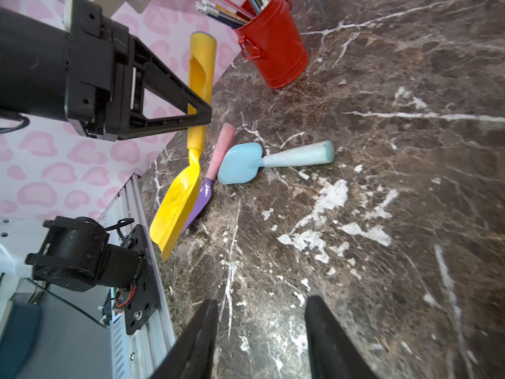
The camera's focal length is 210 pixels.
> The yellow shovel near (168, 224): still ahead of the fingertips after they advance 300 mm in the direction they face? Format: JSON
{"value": false}
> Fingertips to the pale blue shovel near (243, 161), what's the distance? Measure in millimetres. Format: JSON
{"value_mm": 277}
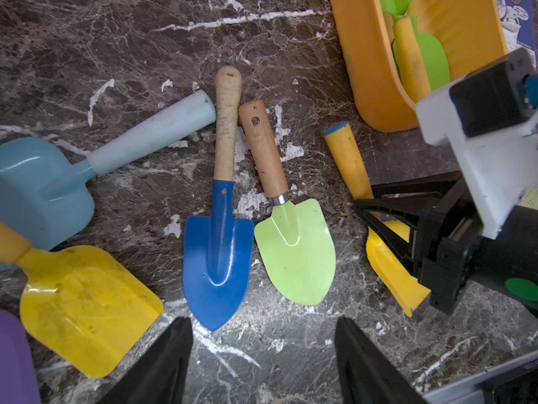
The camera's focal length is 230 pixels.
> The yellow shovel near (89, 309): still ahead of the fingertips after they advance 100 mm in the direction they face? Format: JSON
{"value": false}
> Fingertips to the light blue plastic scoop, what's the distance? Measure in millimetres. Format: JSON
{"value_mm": 197}
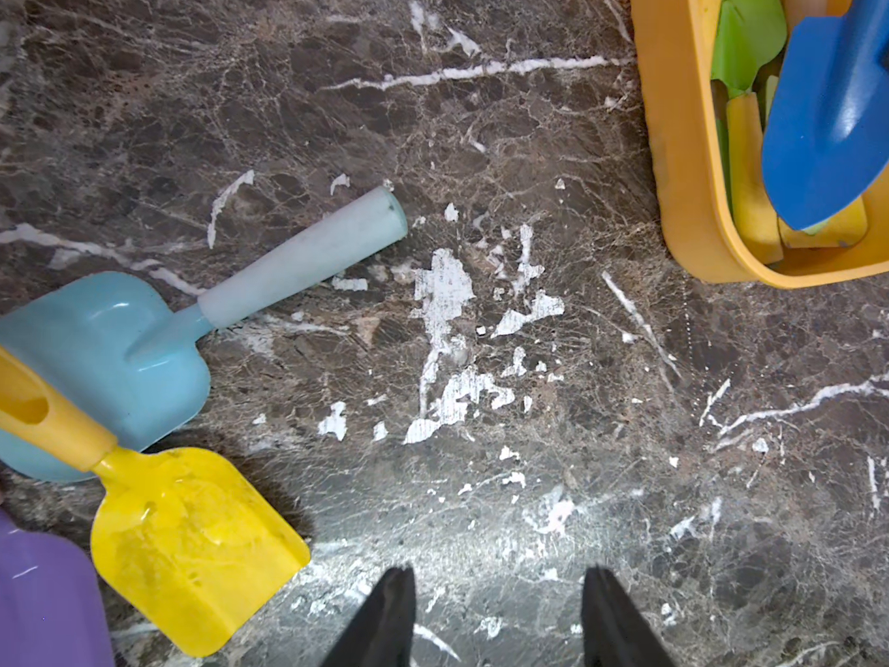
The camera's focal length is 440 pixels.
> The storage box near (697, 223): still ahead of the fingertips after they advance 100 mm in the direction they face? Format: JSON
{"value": true}
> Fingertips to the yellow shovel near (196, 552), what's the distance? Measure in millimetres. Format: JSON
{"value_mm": 196}
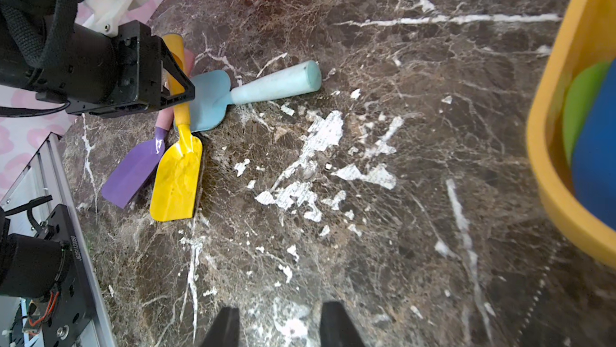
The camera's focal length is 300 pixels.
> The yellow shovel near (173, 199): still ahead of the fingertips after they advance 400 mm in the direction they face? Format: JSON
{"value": false}
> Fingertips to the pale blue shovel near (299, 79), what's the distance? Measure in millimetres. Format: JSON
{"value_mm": 204}
